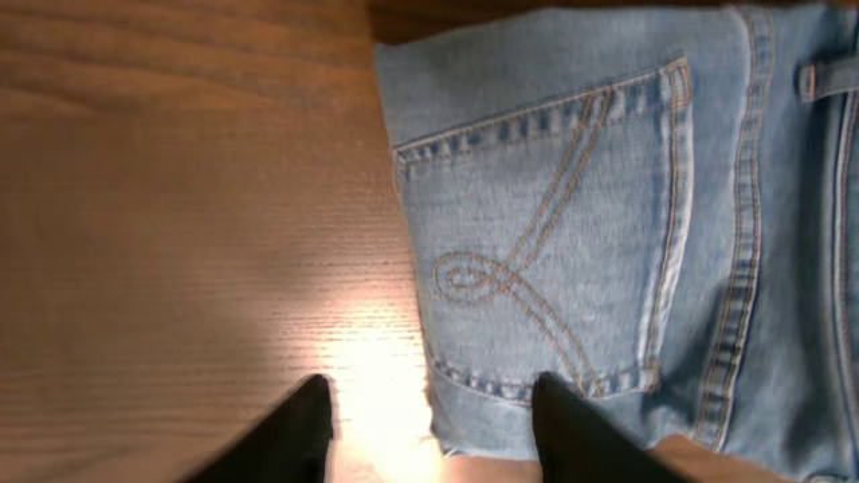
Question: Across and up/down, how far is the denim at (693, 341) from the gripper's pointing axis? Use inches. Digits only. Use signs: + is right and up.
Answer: +6.2, -3.8

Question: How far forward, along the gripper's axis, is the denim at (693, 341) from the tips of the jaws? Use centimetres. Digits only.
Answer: 13.8

